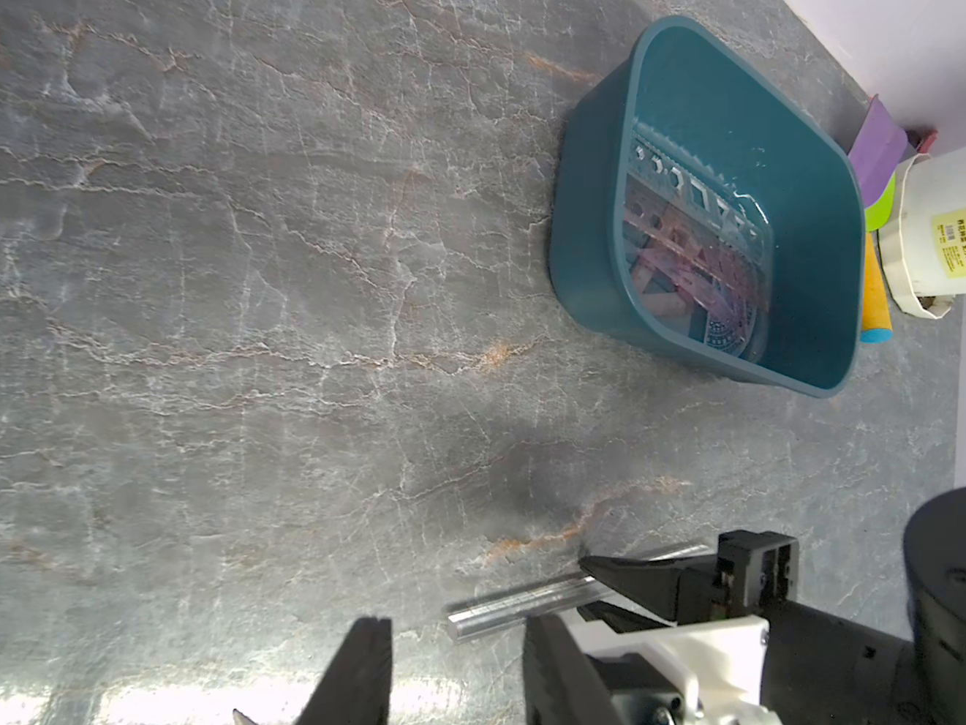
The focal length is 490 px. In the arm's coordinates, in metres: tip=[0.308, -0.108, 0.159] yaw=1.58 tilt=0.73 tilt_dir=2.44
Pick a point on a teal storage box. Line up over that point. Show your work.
Teal storage box: pixel (708, 224)
Spot straight below the gripper: (284, 504)
Gap right in the image ≈ 0.293 m
Gap up in the image ≈ 0.159 m
Image right, in the arm's axes = (cos(yaw), sin(yaw)) = (cos(1.58), sin(1.58)) = (-0.009, 1.000)
Image up, in the arm's axes = (-sin(yaw), cos(yaw)) = (-1.000, -0.009)
Move = gap right · image right + gap up · image up = 0.293 · (-0.009, 1.000) + 0.159 · (-1.000, -0.009) = (-0.162, 0.292) m
Goal = tip + move = (0.308, -0.108) + (-0.162, 0.292) = (0.146, 0.184) m
Length of the move = √((-0.162)² + 0.292²) = 0.334 m
Lined up already (within 0.02 m)? 0.334 ≥ 0.02, so no
